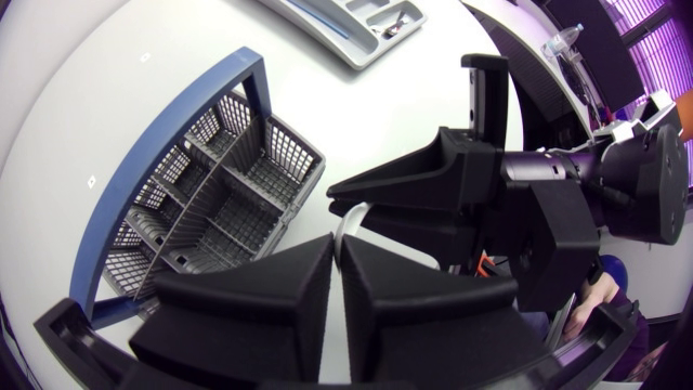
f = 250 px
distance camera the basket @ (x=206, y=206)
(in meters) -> 0.217 meters.
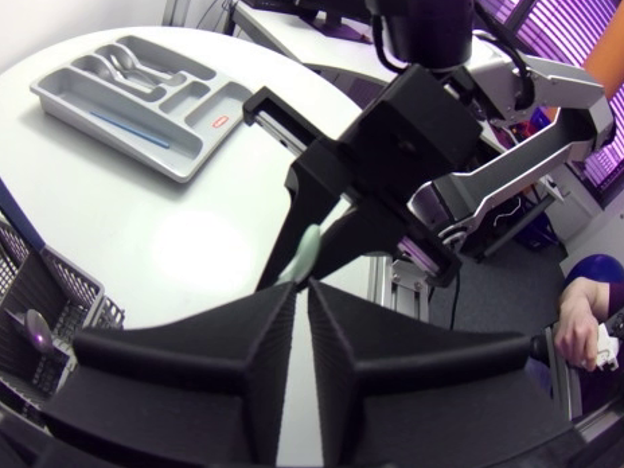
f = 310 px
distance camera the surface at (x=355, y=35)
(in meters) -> 1.227 meters.
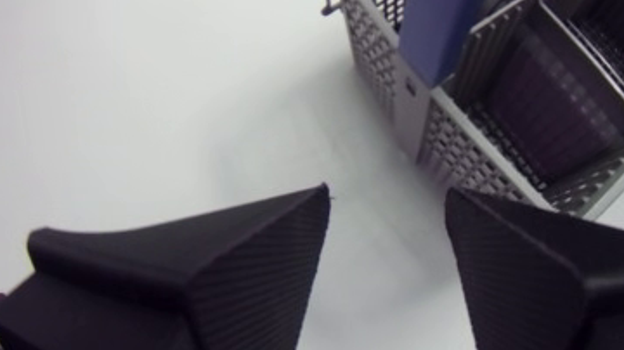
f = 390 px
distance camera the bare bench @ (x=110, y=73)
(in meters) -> 0.292 meters.
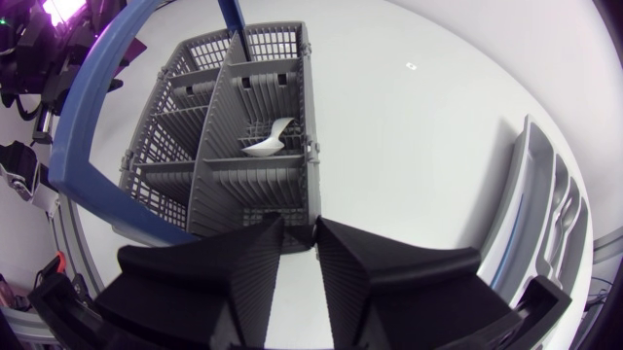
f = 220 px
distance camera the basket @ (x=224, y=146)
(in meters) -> 0.181 meters.
